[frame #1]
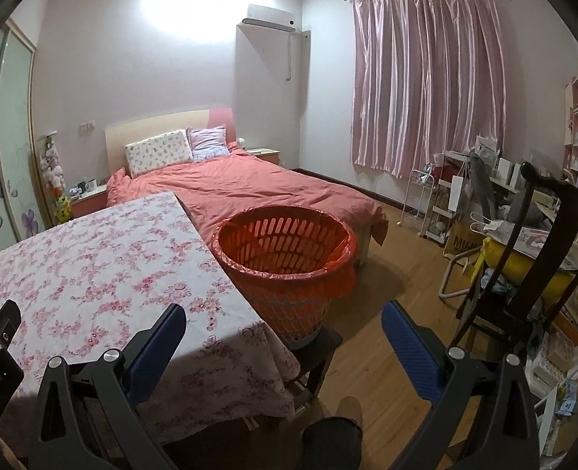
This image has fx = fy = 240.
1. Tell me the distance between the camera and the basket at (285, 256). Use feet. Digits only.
2.0
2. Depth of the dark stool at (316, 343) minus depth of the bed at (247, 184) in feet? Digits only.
-3.4
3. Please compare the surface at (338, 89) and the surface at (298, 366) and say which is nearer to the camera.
surface at (298, 366)
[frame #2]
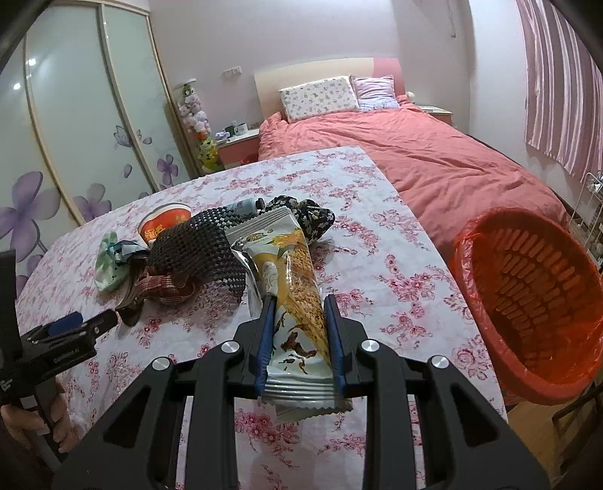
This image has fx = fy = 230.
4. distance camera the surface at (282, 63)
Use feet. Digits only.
5.6
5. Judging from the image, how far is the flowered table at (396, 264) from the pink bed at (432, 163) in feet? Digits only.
3.1
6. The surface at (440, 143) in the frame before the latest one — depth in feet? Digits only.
5.9
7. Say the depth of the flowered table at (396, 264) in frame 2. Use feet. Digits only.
0.7
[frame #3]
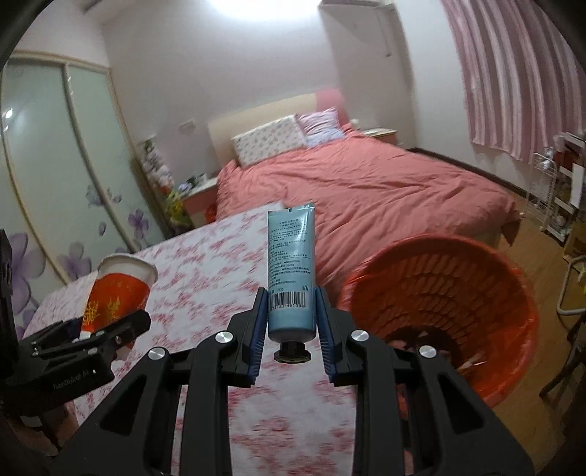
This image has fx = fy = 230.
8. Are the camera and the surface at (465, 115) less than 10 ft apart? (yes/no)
yes
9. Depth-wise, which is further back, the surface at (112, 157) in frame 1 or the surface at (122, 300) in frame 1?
surface at (112, 157) in frame 1
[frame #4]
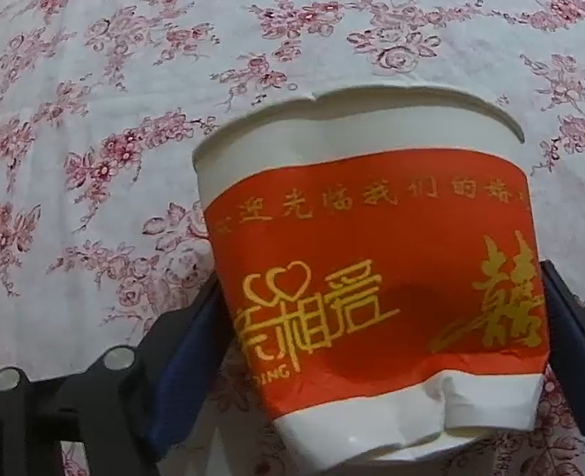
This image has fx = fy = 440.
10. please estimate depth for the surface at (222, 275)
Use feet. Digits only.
0.3
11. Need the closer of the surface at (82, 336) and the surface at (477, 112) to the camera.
surface at (477, 112)
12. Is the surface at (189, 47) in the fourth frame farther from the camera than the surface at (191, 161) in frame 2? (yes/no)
no
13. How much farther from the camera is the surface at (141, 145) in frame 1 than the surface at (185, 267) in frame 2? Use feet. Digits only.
5.4
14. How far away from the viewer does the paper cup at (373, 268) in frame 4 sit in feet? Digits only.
0.3
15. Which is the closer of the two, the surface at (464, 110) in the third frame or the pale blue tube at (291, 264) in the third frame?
pale blue tube at (291, 264) in the third frame
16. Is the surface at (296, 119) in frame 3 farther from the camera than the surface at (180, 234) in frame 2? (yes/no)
yes
